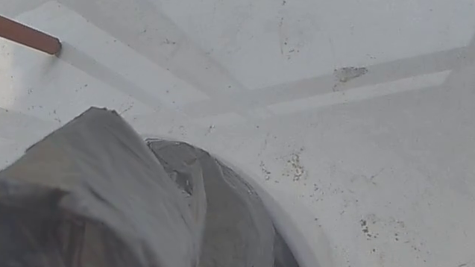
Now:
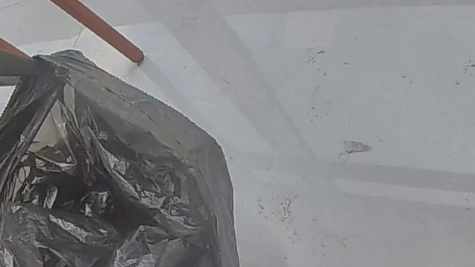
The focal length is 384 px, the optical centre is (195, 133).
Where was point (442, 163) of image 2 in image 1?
[447, 64]
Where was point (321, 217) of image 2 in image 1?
[339, 161]
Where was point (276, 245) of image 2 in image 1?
[299, 209]
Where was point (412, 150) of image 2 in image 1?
[411, 58]
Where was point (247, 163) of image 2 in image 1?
[232, 128]
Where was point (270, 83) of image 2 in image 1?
[224, 29]
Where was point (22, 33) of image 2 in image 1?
out of view
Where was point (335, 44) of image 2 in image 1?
out of view
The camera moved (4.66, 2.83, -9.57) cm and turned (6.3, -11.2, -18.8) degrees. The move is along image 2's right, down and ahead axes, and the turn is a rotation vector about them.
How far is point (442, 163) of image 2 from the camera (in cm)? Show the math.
In image 1: (447, 64)
Lens distortion: too large to triangulate
Depth by eye: about 39.2 cm
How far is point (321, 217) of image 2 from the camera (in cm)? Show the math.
In image 1: (339, 161)
Lens distortion: too large to triangulate
Depth by eye: about 44.1 cm
